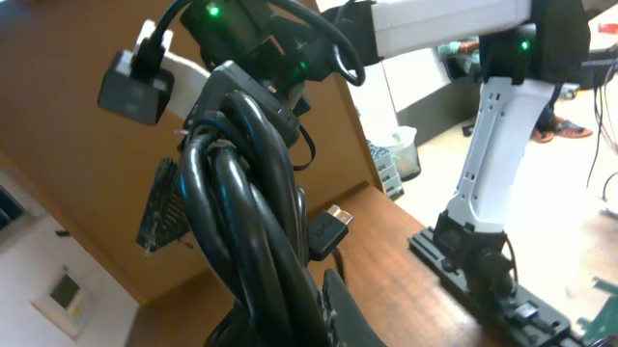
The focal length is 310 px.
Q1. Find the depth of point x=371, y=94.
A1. 2.50 metres

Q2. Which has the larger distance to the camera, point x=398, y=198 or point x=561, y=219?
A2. Point x=398, y=198

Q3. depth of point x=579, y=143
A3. 1.89 metres

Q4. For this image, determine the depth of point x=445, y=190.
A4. 2.14 metres

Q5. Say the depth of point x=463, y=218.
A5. 0.43 metres

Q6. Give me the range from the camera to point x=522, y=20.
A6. 0.33 metres

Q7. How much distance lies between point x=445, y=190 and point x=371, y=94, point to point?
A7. 0.93 metres

